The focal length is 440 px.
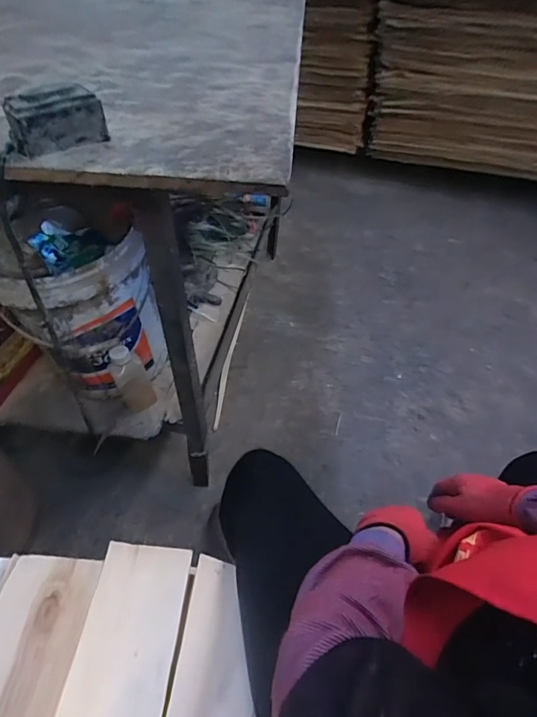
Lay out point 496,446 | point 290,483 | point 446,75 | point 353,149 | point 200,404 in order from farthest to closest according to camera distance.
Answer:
point 353,149 → point 446,75 → point 496,446 → point 200,404 → point 290,483

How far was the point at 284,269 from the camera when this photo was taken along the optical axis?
1.81 m

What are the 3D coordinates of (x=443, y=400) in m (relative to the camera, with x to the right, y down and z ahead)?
(0.530, 0.129, 1.357)

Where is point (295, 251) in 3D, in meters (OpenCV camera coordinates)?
(0.110, -0.442, 1.847)

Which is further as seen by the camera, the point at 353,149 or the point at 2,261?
the point at 353,149

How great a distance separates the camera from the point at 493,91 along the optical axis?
1.64 m

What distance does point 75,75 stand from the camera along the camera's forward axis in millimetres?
797

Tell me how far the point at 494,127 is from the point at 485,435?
125.4 cm

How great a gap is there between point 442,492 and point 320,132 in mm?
1923

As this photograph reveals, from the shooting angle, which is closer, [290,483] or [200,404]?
[290,483]

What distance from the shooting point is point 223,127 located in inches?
26.40

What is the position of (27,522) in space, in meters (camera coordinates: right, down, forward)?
(-0.588, 0.400, 1.058)

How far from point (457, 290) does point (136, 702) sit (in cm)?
156.9

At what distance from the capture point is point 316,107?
203.7 centimetres

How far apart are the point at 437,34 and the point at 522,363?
119.0 centimetres

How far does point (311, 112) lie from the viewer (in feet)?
6.72

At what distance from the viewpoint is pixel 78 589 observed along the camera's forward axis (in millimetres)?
508

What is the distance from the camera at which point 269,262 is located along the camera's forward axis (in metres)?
1.81

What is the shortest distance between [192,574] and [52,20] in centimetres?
115.0

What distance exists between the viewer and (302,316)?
1.63 meters

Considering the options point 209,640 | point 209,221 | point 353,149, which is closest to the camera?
point 209,640

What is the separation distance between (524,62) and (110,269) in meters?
1.59

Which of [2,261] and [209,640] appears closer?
[209,640]
